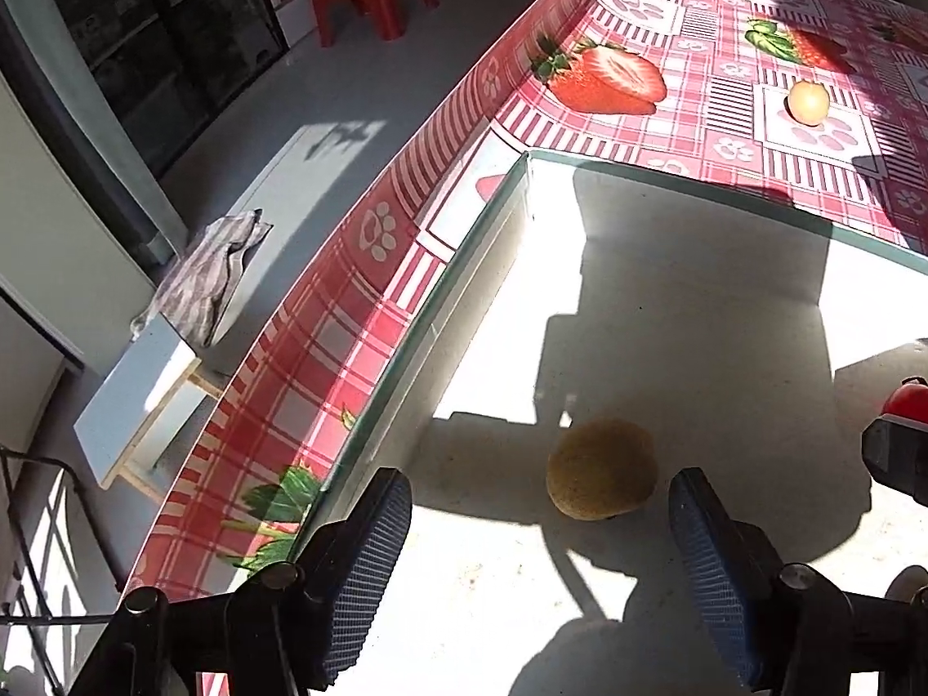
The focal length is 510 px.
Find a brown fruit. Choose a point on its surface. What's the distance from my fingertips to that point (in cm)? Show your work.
Where the fingertips would meet: at (538, 477), depth ~ 13.1 cm
Brown fruit: at (604, 464), depth ~ 11.6 cm
Ahead = object depth - fingertip depth = 11.6 - 13.1 = -1.5 cm
Right of the fingertips ~ 1.6 cm
Down from the fingertips ~ -0.7 cm
Straight-line distance = sqrt(ahead**2 + right**2 + down**2) = sqrt((-1.5)**2 + 1.6**2 + (-0.7)**2) = 2.3 cm
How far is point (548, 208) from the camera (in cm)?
17.2
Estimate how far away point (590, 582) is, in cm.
12.0
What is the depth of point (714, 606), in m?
0.081
